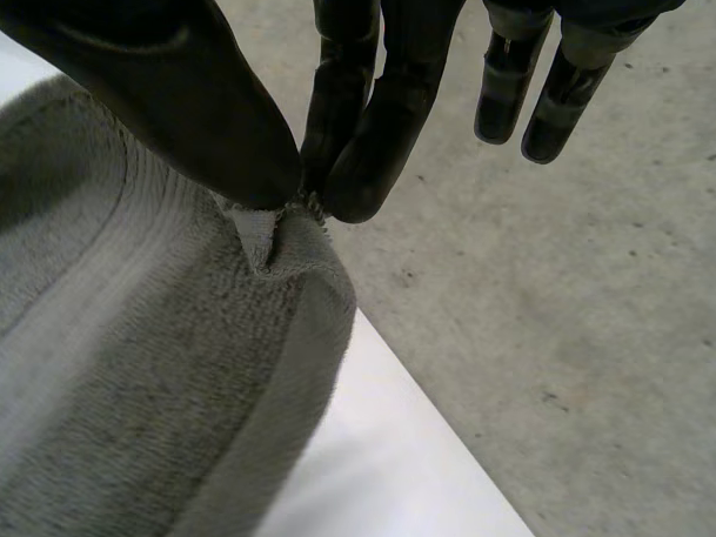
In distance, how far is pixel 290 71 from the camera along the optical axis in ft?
2.220

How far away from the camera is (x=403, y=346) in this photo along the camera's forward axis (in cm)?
56.0

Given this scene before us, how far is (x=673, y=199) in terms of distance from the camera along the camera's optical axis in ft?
1.418

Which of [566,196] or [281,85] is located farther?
[281,85]

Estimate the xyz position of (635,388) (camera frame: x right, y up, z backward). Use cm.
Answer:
(26.4, -11.4, -43.8)

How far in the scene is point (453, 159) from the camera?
544 millimetres

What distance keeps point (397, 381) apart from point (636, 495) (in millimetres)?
249

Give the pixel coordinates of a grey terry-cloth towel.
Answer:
(128, 376)

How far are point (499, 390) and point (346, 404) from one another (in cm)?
18.8

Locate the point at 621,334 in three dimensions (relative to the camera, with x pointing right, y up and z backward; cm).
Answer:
(25.6, -6.4, -44.7)

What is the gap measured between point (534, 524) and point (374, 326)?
10.72 inches

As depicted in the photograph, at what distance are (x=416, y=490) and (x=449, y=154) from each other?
1.191 feet

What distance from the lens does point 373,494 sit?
1.136 feet

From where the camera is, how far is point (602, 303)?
17.98 inches

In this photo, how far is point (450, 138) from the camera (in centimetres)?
54.7

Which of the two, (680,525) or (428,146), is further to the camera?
(428,146)

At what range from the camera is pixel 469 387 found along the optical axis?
517mm
